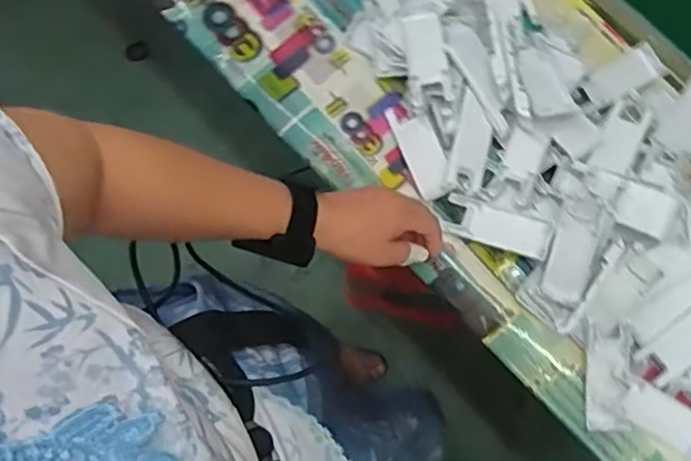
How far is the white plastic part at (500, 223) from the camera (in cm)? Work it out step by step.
Edge pixels: (435, 208), (550, 242)
Real size ≈ 11.6 cm
Size in the image = √((550 - 435)² + (242 - 208)²) = 120 px
Focal length ≈ 640 px
Distance = focal length × real size / size in the image = 640 × 11.6 / 120 = 61.9 cm
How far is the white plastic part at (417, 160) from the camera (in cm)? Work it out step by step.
Edge pixels: (393, 111), (431, 201)
Real size ≈ 9.7 cm
Size in the image = √((431 - 393)² + (201 - 111)²) = 98 px
Distance = focal length × real size / size in the image = 640 × 9.7 / 98 = 63.3 cm
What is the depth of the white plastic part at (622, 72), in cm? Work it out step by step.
Edge pixels: (588, 99), (657, 56)
Real size ≈ 8.4 cm
Size in the image = √((657 - 588)² + (99 - 56)²) = 81 px
Distance = focal length × real size / size in the image = 640 × 8.4 / 81 = 66.4 cm
